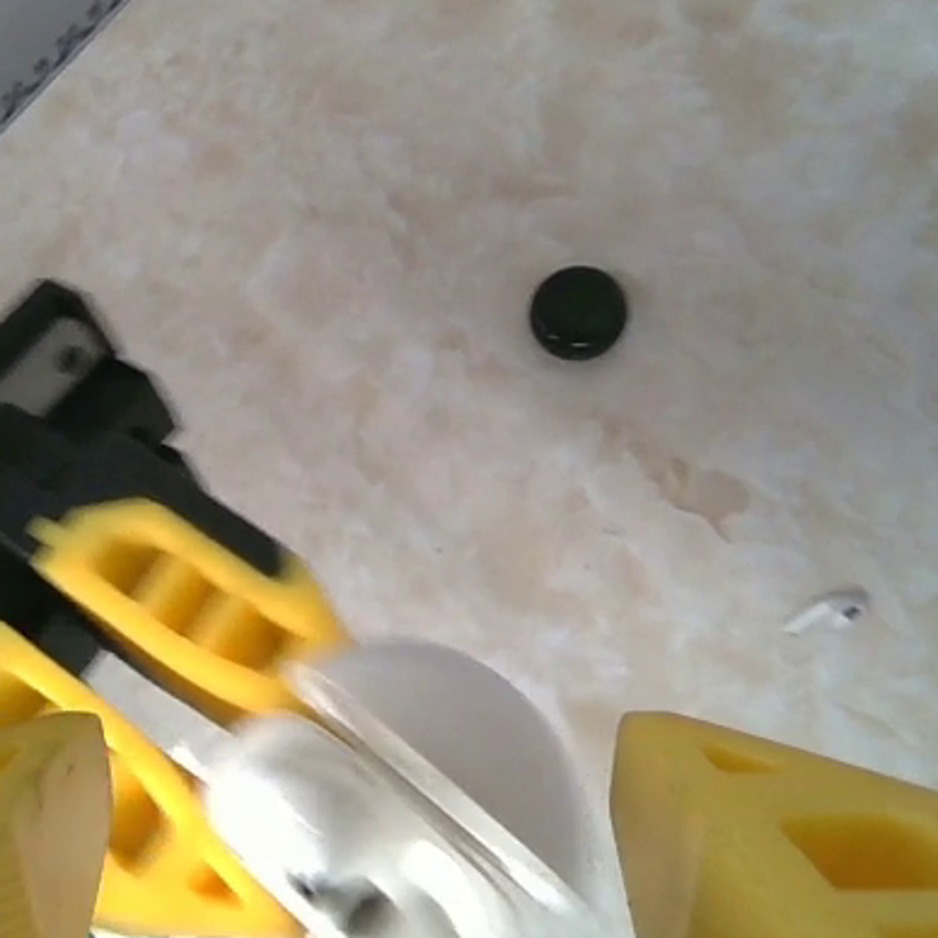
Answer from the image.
**Question:** What does the black disc near (578, 313) measure across?
**Answer:** Around 4.7 cm

**Question:** Can you tell how far the loose bud near (828, 610) is from the camera?
**Answer:** Around 40.4 cm

**Question:** What's the straight distance from the table near (791, 3) over to the loose bud near (828, 610)?
**Answer:** Around 32.5 cm

